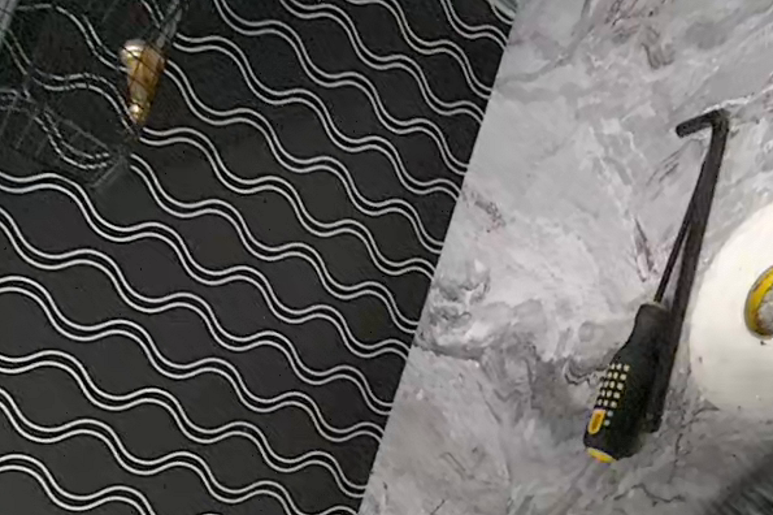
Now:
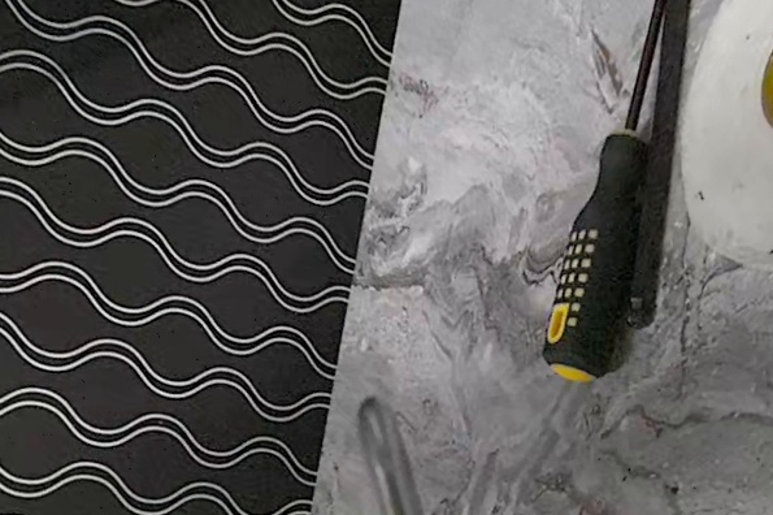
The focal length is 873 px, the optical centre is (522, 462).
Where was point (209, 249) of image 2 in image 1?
[301, 298]
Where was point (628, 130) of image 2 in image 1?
[657, 302]
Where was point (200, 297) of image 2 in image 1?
[289, 334]
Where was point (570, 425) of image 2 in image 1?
[591, 488]
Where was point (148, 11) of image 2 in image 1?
[283, 109]
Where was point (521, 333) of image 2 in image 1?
[560, 417]
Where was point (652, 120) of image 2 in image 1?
[672, 298]
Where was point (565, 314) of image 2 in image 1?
[602, 416]
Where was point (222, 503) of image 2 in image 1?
[281, 501]
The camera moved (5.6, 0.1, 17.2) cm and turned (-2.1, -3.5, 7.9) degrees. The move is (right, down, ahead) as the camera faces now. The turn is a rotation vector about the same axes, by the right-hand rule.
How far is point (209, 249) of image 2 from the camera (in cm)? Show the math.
In image 1: (301, 298)
Lens distortion: small, but non-square pixels can throw off triangulation
Depth by eye ~ 64.8 cm
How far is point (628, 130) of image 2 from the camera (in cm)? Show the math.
In image 1: (657, 302)
Lens distortion: small, but non-square pixels can throw off triangulation
Depth by eye ~ 34.7 cm
